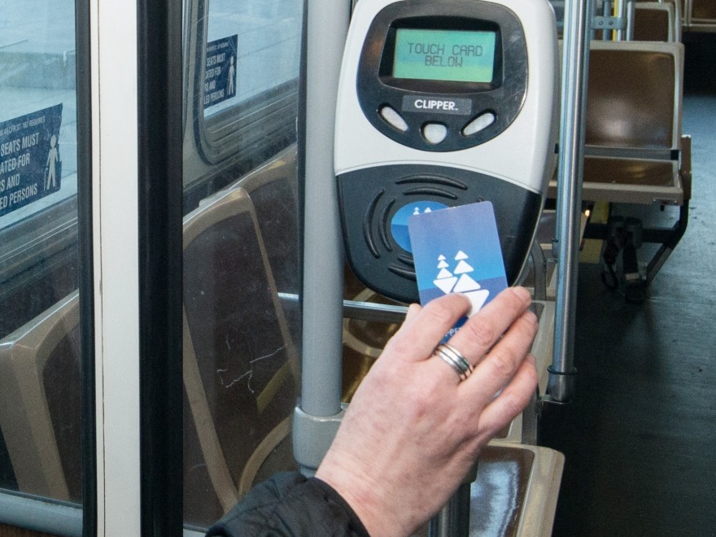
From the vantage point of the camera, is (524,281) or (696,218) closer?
(524,281)

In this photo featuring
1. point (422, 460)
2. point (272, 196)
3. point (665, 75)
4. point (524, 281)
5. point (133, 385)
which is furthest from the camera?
point (665, 75)

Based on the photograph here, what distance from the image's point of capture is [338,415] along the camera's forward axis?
100cm

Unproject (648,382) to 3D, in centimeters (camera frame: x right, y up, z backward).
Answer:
(103, -40, -359)

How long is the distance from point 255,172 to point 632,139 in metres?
3.25

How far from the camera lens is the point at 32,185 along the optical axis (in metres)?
1.07

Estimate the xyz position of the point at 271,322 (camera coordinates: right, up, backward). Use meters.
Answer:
(-0.13, -0.08, -1.59)

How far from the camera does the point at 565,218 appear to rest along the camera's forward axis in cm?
204

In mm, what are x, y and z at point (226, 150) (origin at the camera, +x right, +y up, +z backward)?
(-194, 173, -1510)

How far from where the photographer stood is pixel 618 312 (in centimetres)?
425

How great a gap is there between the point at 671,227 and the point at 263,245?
3.67 m

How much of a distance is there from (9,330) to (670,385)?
9.48 ft

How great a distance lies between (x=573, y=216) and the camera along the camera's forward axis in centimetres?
204

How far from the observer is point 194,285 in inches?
48.9

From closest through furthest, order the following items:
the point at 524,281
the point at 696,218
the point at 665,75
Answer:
1. the point at 524,281
2. the point at 665,75
3. the point at 696,218

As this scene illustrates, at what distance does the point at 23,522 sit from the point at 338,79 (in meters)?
0.63

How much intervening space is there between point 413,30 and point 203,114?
696 millimetres

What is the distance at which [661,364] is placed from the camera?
3.74 m

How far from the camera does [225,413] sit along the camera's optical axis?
144cm

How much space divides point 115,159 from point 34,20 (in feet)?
0.51

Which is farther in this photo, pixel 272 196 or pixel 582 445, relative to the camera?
pixel 582 445

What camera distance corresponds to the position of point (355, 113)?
0.85m
